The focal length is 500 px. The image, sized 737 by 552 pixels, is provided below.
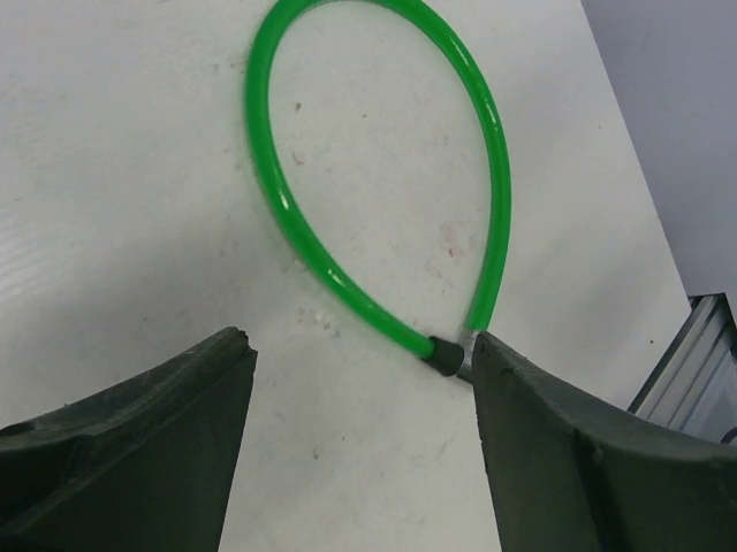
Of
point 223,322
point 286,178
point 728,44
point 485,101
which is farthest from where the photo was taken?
point 728,44

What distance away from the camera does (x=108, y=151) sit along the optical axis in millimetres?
217

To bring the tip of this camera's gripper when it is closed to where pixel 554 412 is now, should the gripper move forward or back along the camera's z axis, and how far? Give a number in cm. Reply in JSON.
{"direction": "back", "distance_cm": 6.6}

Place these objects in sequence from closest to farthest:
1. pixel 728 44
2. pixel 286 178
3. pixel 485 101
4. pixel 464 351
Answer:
pixel 286 178 → pixel 464 351 → pixel 485 101 → pixel 728 44

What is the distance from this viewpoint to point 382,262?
0.29 metres

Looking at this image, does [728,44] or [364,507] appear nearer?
[364,507]

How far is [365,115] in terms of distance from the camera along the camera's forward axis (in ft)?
0.96

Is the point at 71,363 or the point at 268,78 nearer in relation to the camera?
the point at 71,363

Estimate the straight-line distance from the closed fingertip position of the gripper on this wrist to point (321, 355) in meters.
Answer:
0.12

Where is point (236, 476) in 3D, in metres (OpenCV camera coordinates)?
(-0.063, 0.096, 0.238)

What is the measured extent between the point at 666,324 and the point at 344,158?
375 millimetres

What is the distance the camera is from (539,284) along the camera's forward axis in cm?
37.2

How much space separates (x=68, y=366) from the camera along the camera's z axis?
8.00 inches

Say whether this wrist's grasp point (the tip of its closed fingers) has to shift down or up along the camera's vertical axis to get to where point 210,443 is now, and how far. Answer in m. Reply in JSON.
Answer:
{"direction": "down", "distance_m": 0.019}

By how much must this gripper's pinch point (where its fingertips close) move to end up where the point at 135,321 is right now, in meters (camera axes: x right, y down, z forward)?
(-0.099, 0.001, 0.069)

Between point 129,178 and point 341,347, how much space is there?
5.28 inches

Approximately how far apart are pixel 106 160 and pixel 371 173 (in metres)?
0.14

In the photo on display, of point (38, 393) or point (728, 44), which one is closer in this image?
point (38, 393)

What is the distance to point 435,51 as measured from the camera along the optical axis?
329 mm

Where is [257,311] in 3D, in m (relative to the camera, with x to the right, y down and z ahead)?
(-0.055, 0.018, 0.249)

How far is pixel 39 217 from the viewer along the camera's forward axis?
0.20 m

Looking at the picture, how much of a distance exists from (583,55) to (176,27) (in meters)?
0.34

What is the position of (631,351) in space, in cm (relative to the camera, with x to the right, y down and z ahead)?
(23.5, 6.7, 43.7)

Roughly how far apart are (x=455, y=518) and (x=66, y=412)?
28.3 centimetres

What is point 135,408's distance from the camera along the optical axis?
8.6 centimetres

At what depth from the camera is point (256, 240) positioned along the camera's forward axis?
25.2cm

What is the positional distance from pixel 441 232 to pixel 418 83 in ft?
0.32
